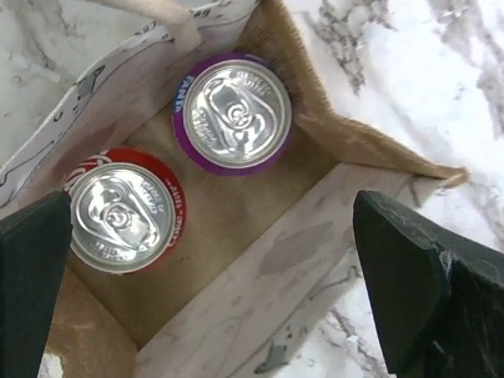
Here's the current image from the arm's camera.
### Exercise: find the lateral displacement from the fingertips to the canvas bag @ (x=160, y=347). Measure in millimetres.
Something like 42mm left.

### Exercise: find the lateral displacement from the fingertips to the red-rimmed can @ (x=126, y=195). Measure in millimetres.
Something like 45mm left.

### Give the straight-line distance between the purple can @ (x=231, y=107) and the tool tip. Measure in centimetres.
10.0cm in a straight line.

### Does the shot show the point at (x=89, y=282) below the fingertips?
Yes.

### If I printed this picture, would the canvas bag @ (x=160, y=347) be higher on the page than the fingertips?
No.

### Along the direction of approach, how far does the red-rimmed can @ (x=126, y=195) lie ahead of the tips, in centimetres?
I'd say 5.0cm.

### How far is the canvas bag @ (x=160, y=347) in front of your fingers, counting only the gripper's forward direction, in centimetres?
About 1.7cm.

